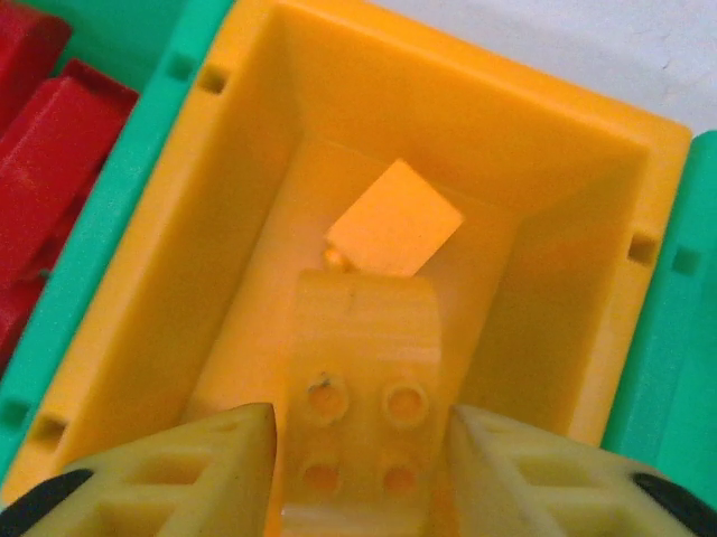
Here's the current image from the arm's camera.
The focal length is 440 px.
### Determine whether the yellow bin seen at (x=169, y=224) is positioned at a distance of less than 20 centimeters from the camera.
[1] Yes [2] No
1

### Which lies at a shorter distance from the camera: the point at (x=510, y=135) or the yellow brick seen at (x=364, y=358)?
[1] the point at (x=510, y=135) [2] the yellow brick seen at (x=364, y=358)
2

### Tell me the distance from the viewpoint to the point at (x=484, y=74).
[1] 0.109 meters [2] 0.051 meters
1

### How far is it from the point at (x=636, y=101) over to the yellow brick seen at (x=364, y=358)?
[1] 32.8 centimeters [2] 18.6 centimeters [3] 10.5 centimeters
2

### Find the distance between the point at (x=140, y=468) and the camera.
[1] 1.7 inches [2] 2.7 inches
2

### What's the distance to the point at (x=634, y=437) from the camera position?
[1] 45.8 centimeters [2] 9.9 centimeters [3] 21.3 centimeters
2

